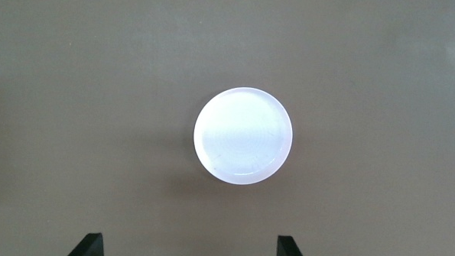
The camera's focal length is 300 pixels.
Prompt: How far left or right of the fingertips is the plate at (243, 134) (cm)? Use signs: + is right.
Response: 7.5

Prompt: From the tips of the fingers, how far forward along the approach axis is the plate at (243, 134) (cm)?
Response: 40.7

